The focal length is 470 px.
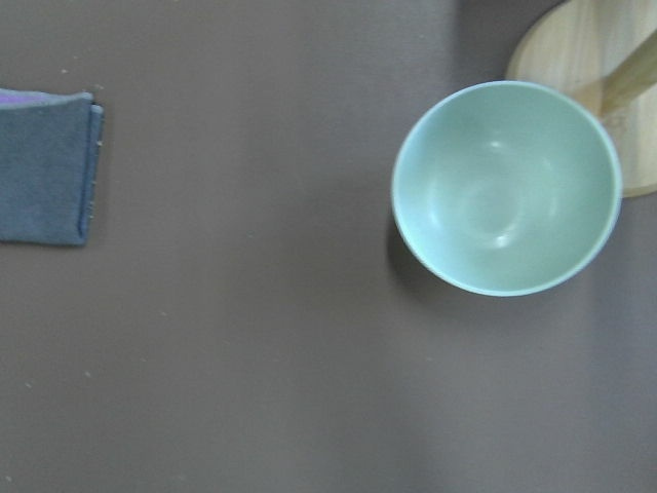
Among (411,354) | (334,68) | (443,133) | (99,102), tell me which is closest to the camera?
(443,133)

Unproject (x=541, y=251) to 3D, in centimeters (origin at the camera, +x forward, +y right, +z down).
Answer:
(31.9, 14.2, 0.4)

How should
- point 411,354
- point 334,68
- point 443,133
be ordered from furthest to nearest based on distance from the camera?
point 334,68, point 411,354, point 443,133

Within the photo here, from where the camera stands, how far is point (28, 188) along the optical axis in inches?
15.50

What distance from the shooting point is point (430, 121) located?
1.022ft

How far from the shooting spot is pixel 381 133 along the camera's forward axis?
363 mm

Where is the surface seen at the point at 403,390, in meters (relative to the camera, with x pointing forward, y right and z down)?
(0.347, 0.054, 0.106)

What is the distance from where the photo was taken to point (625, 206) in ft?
1.099

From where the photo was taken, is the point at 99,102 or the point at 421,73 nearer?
the point at 421,73

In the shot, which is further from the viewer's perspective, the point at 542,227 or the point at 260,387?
the point at 260,387

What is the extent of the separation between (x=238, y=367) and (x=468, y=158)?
0.763 feet

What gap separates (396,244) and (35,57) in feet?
1.156

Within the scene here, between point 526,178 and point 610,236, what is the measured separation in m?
0.071

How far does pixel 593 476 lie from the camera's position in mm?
325

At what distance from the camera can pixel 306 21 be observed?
1.242 feet

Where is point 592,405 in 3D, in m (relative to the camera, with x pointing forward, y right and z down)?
(0.328, 0.182, 0.111)

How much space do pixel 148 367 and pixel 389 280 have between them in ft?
0.663

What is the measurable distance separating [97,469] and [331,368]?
8.10 inches

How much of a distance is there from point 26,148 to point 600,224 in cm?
43.8

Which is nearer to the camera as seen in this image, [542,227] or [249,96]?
[542,227]

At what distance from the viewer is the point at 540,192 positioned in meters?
0.335

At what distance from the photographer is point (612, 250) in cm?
33.4

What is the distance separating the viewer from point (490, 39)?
14.04 inches
